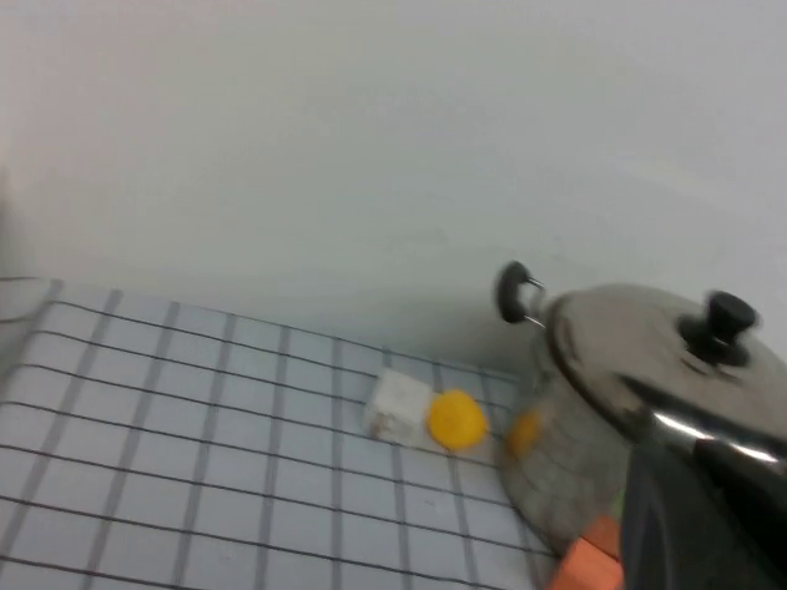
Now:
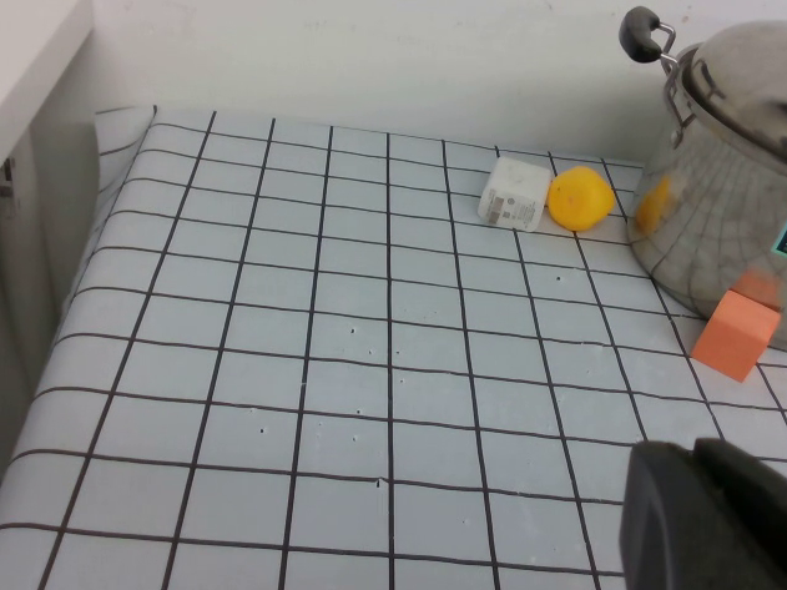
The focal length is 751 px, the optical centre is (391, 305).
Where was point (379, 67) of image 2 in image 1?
[284, 269]
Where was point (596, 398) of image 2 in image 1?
out of view
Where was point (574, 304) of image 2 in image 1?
[443, 534]
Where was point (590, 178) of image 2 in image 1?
[465, 405]
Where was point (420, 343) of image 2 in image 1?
[292, 575]
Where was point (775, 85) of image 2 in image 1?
[625, 359]
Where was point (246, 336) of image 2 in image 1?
[118, 560]
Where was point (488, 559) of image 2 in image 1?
out of view
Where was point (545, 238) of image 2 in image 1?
[423, 455]
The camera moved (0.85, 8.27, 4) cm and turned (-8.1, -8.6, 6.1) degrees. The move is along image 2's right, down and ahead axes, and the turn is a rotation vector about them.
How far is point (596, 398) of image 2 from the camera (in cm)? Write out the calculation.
In image 1: out of view, so can't triangulate
Estimated depth ≈ 47.3 cm
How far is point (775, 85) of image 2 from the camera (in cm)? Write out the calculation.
In image 1: (625, 359)
Lens distortion: small
Without the rotation = (625, 359) rotated by (8.1, 8.6, -6.1) degrees = (755, 220)
Shift in y = 220 − 85 = 135 px
Pixels from centre = 220 − 305 = -85 px
Depth = (focal length × move down − pixels from centre × move ahead) / shift = (751 × 8.27 − (-85) × 4) / 135 = (6210.77 − (-340)) / 135 = 6550.77 / 135 = 48.5 cm
